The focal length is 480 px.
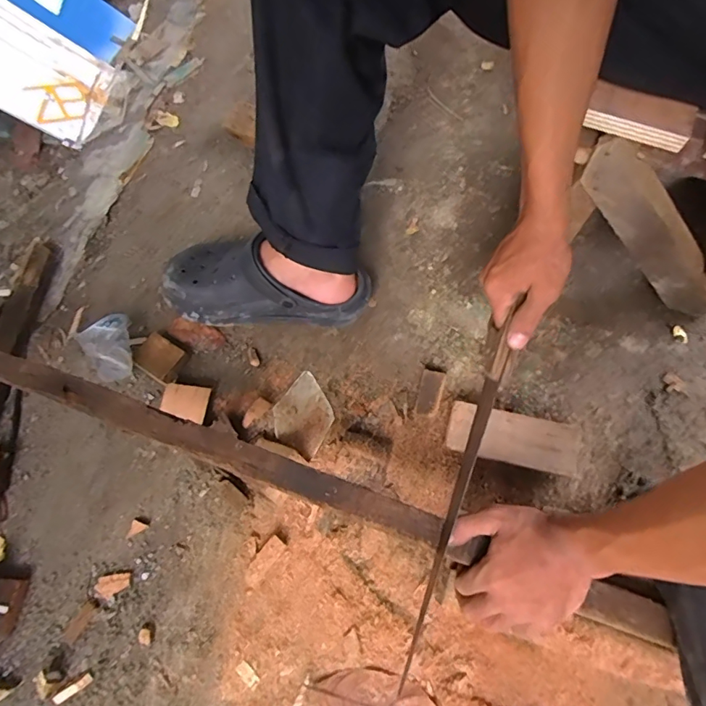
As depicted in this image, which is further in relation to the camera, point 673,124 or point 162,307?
point 162,307

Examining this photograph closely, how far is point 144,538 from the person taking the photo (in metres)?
0.573

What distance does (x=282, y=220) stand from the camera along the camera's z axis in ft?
1.804

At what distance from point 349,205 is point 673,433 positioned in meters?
0.486

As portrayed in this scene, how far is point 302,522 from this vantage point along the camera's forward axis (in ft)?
1.855

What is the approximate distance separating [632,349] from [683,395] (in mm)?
82

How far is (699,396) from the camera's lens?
1.997ft

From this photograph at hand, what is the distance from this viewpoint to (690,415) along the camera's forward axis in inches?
23.60

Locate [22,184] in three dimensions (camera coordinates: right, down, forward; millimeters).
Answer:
(-528, -270, 763)

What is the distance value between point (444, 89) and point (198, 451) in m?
0.715

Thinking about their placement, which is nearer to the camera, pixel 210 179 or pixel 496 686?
pixel 496 686

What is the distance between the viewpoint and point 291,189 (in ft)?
1.709

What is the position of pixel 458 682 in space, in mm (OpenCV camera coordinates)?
(111, 347, 503)

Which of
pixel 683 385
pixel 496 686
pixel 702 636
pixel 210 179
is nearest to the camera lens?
pixel 702 636

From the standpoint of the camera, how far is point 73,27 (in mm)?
823

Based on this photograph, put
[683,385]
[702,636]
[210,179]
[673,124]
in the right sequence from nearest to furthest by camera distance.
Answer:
[702,636] < [673,124] < [683,385] < [210,179]

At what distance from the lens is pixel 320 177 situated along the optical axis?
50.0 centimetres

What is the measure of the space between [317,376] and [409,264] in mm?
215

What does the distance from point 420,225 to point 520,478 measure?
0.384 m

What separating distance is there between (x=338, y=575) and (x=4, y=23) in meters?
0.970

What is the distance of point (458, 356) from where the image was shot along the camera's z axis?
637 millimetres

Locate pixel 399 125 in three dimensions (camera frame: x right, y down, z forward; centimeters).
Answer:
(7.8, -37.7, 79.1)

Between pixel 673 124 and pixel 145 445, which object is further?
pixel 145 445
